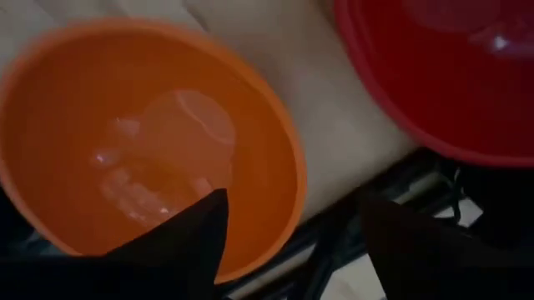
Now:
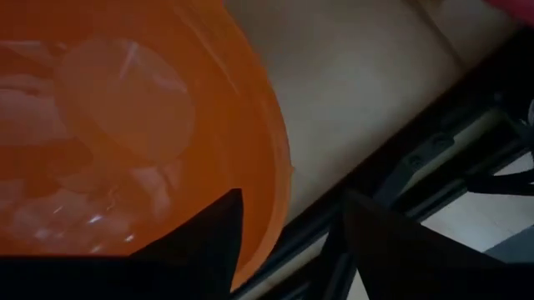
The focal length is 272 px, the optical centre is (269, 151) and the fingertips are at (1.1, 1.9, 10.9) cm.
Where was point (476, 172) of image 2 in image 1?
[423, 212]
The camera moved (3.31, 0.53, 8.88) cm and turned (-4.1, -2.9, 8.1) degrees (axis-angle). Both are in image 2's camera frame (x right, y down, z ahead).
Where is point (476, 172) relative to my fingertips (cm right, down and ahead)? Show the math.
In image 1: (423, 212)
Lens distortion: small
Without the rotation = (423, 212) rotated by (4.1, 2.9, -8.1) degrees = (446, 170)
Shift in x = 446 - 476 = -30 px
Pixels from centre = 446 - 269 = 177 px
Depth = (focal length * move right - pixels from centre * move ahead) / shift = (272 * 3.31 - 177 * 8.88) / (-30) = (900.32 - 1571.76) / (-30) = -671.44 / (-30) = 22.4 cm
Right of the camera: about 17.3 cm
Down from the camera: about 1.7 cm
Offset = (right, down, depth) - fingertips = (17.3, 1.7, 22.4) - (1.1, 1.9, 10.9) = (16.2, -0.2, 11.5) cm
Between the fingers? no
